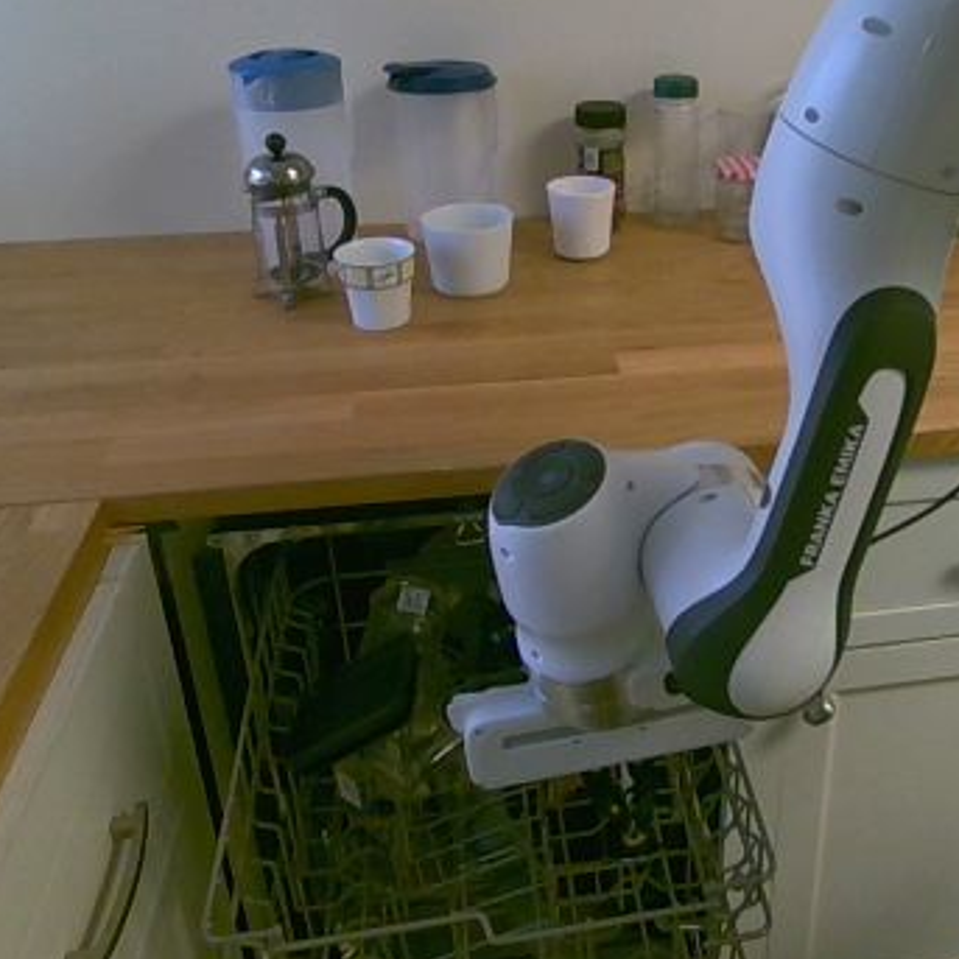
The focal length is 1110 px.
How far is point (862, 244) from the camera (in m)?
0.547
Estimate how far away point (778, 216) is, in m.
0.573
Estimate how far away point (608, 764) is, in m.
0.755
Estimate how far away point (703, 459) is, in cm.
67.2
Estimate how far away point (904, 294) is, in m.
0.544
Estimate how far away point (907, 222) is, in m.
0.550
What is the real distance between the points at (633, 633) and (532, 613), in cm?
7.3
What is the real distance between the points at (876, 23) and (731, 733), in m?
0.470
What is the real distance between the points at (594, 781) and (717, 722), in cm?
10.4
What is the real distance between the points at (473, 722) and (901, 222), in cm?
42.1
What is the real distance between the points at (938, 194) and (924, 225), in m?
0.016
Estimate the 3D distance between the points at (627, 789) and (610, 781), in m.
0.016
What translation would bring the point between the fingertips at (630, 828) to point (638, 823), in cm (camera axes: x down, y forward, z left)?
-1.3, -2.1, -0.6
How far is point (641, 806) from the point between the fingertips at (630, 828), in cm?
4.4
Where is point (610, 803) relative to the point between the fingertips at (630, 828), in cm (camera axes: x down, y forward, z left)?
-3.4, -3.7, 1.5
